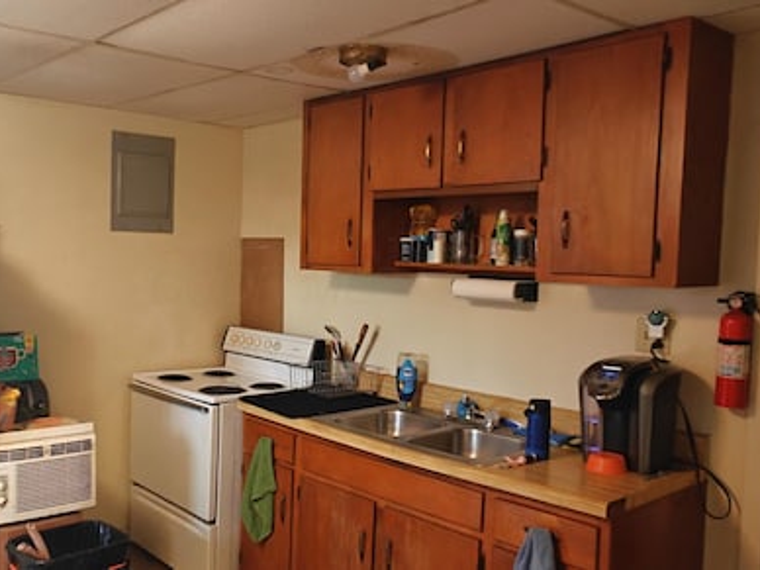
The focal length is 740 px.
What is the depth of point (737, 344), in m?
2.16
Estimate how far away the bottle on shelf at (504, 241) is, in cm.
275.8
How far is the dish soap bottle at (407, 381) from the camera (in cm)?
308.4
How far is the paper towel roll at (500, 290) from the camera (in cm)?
274.5
